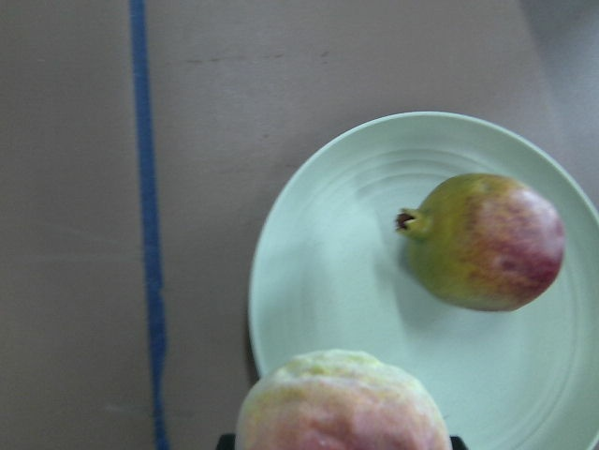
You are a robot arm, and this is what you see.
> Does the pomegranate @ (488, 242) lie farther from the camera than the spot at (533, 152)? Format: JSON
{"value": false}
